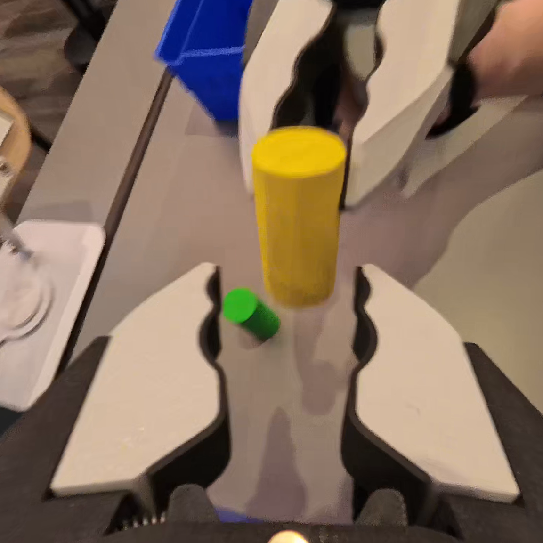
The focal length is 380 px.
Question: Estimate the camera's range to the point at x=243, y=334.
A. 0.37 m
B. 0.10 m
C. 0.20 m
Answer: A. 0.37 m

Question: Quick one: depth of the point at x=55, y=105?
A. 3.07 m
B. 4.77 m
C. 1.98 m
D. 7.40 m
Answer: C. 1.98 m

Question: How far off is the point at x=480, y=303 from whoever took this picture?
A. 0.97 m
B. 0.31 m
C. 0.54 m
D. 1.72 m
Answer: B. 0.31 m

Question: If I'm looking through this camera, how far away is the point at x=313, y=381?
A. 0.19 m
B. 0.33 m
C. 0.56 m
Answer: B. 0.33 m

Question: For this image, determine the depth of the point at x=143, y=20.
A. 3.99 m
B. 0.64 m
C. 2.17 m
D. 1.18 m
Answer: B. 0.64 m

Question: What is the distance between the camera and the point at x=208, y=373?
A. 0.14 m
B. 0.03 m
C. 0.08 m
D. 0.05 m
Answer: C. 0.08 m

